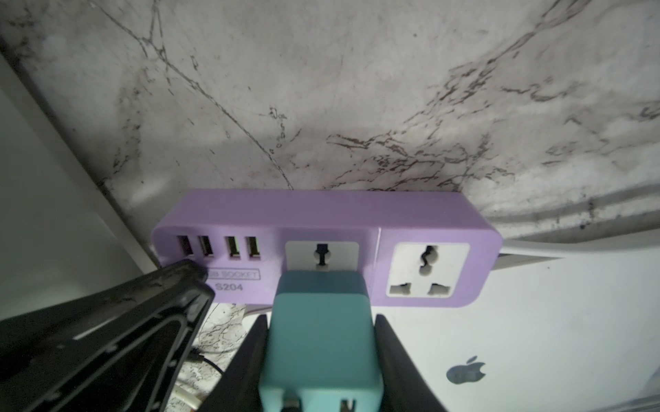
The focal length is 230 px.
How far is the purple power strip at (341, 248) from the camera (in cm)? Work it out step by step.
True size ≈ 15.7 cm
Endpoints: (153, 245), (500, 251)
Size in the image = sqrt((500 - 153)^2 + (251 - 245)^2) = 347 px
Distance from the camera = focal length * true size / size in the image = 230 * 15.7 / 347 = 10.4 cm
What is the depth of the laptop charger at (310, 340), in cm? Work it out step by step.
True size ≈ 3.7 cm
Endpoints: (267, 340), (375, 340)
Size in the image = 375 - 267 = 108 px
Distance from the camera = focal length * true size / size in the image = 230 * 3.7 / 108 = 7.9 cm
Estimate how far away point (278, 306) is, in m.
0.089
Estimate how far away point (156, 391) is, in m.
0.095
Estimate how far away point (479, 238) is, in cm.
10.1
